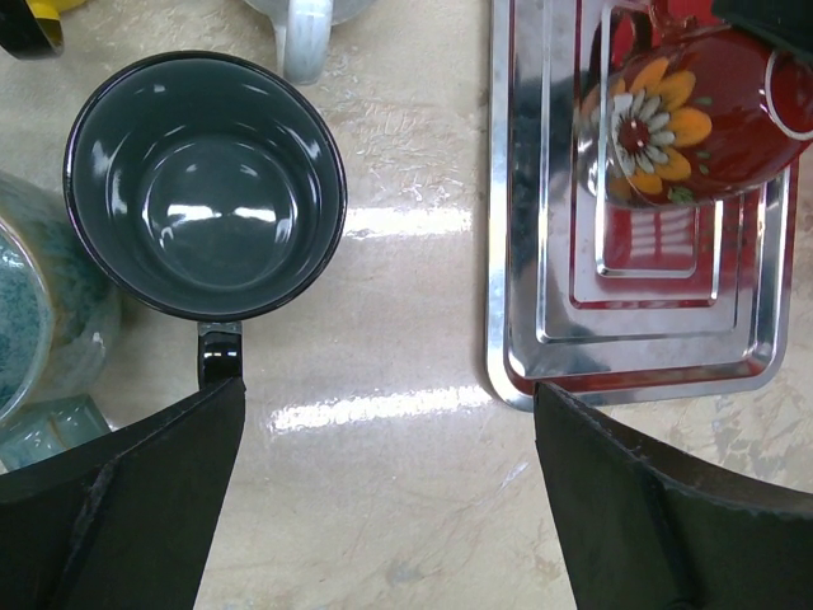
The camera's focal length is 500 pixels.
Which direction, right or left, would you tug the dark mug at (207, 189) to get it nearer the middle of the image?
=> right
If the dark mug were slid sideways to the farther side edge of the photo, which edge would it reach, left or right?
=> right
